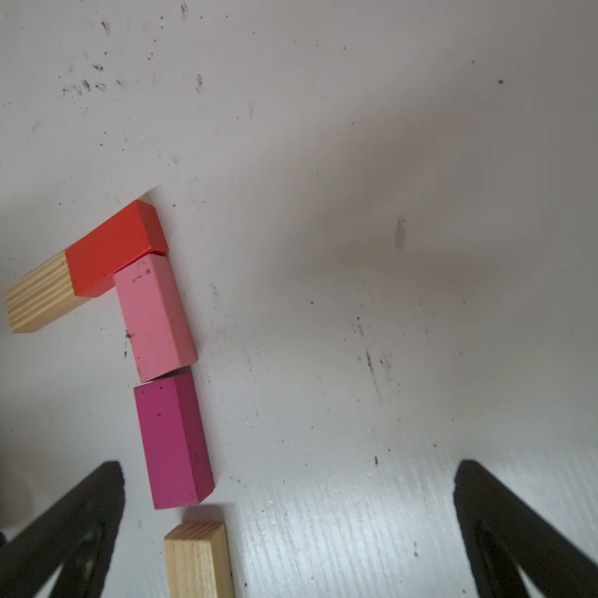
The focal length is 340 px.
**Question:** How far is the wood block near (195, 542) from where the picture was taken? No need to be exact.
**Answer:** 173 mm

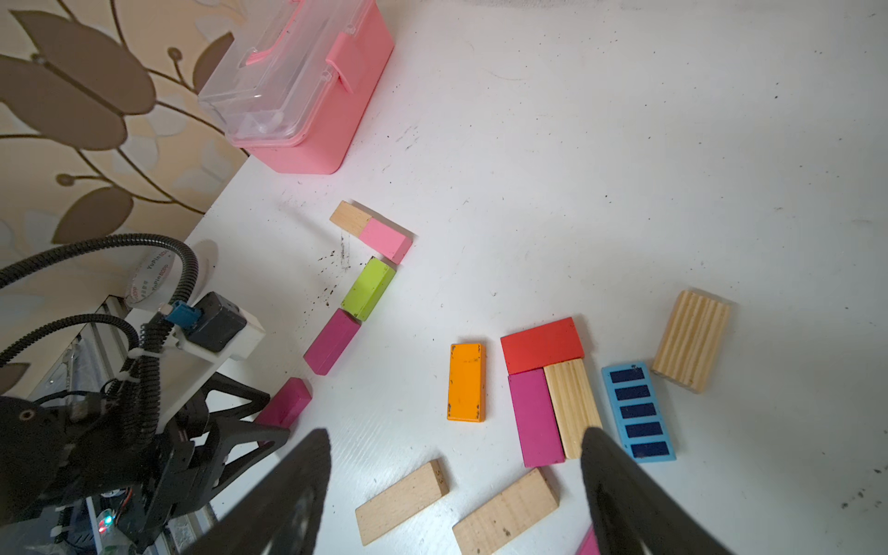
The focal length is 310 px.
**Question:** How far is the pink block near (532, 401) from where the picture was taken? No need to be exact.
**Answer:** 236 mm

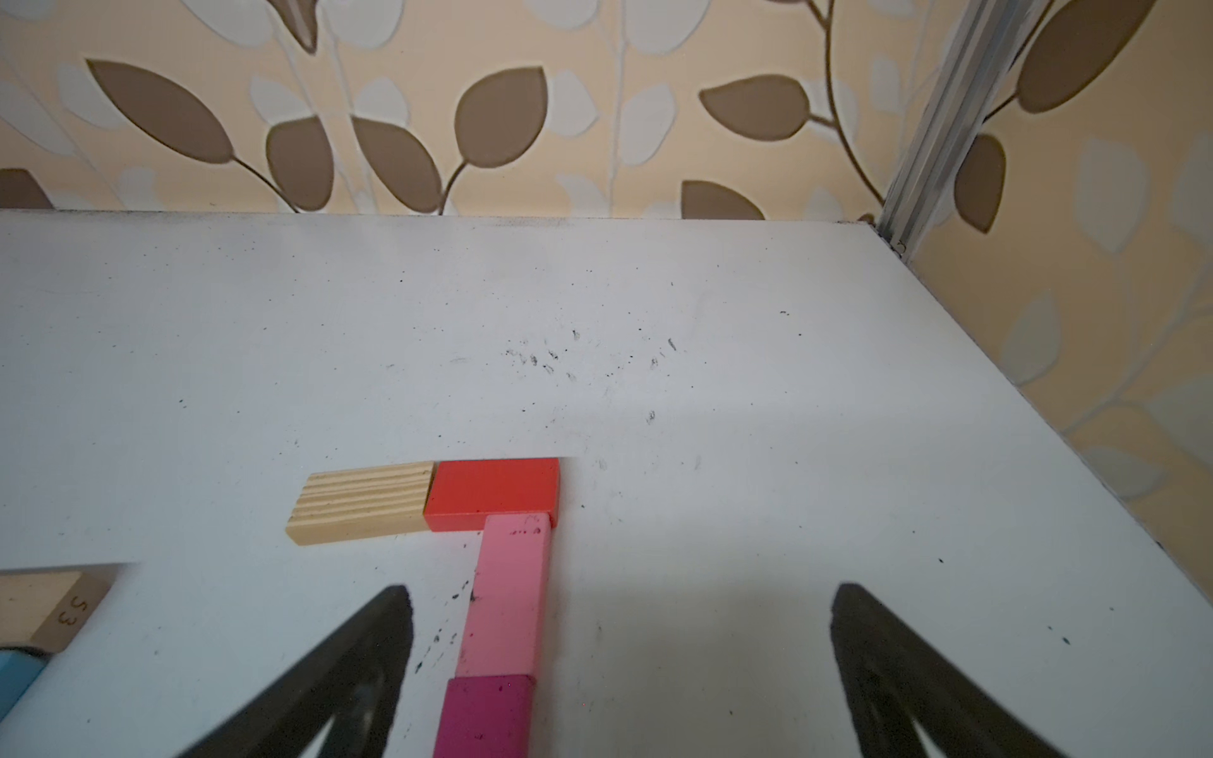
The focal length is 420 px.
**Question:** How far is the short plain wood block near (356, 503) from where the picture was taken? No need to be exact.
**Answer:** 209 mm

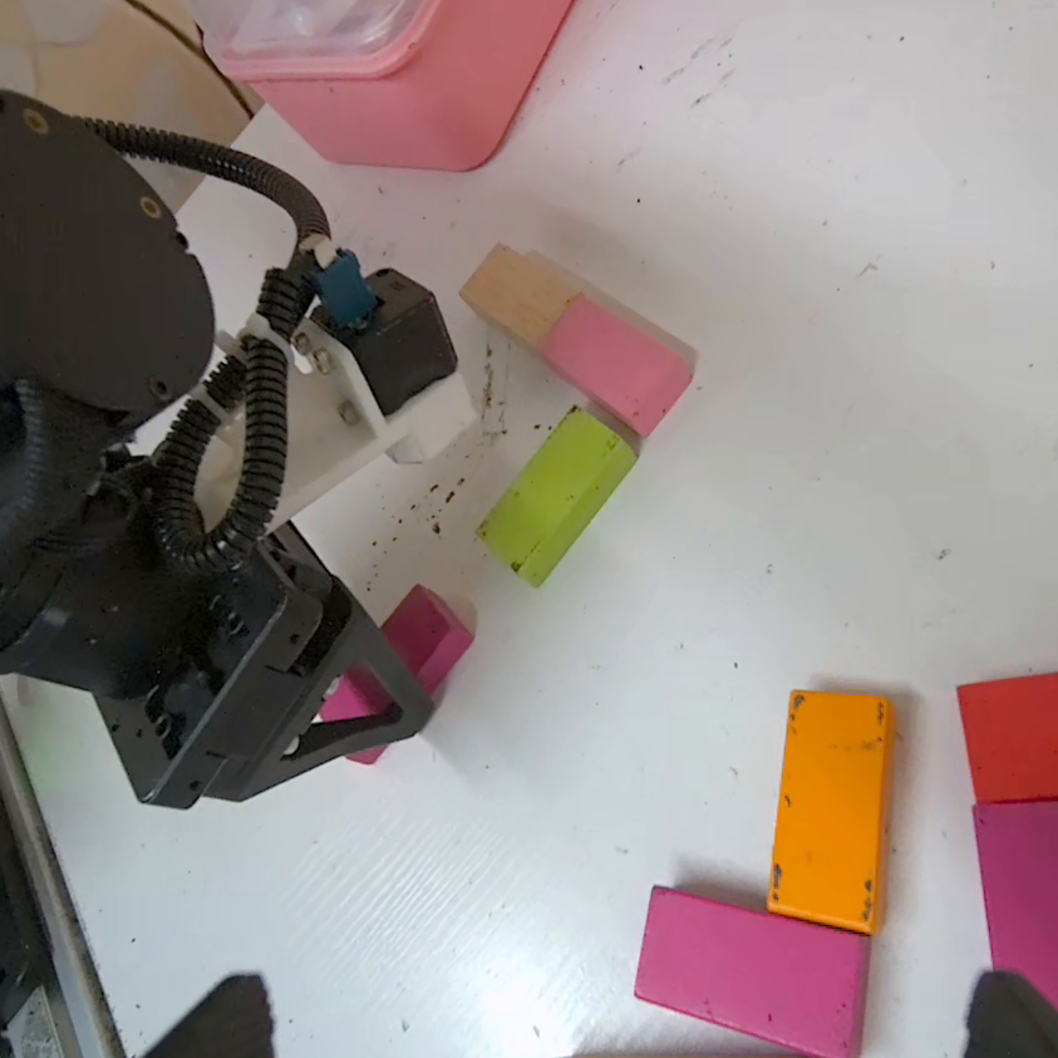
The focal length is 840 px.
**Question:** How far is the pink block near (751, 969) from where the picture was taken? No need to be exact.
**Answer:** 227 mm

